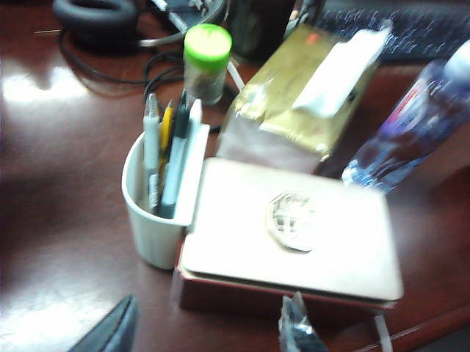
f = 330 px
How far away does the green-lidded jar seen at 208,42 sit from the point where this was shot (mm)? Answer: 363 millimeters
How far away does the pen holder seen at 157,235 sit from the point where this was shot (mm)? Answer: 236 millimeters
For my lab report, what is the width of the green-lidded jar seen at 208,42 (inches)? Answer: 1.9 inches
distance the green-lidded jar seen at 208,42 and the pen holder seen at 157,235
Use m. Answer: 0.227 meters
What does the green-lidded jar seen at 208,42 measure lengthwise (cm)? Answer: 9.1 centimeters
